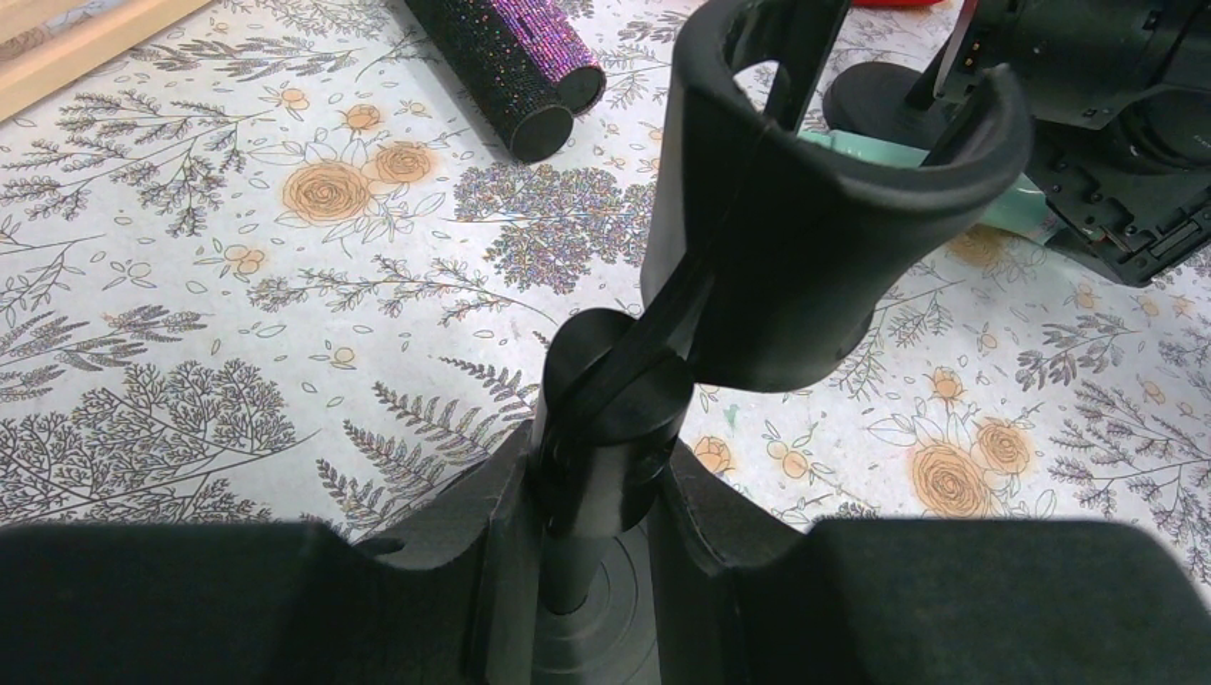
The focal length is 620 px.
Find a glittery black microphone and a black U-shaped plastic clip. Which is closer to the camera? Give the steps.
Glittery black microphone: pixel (510, 46), depth: about 32.8 cm
Black U-shaped plastic clip: pixel (821, 220), depth: about 6.4 cm
Depths: 6.4 < 32.8
Closer to the camera: black U-shaped plastic clip
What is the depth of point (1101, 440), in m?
0.31
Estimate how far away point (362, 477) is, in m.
0.23
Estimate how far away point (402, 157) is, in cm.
31.7
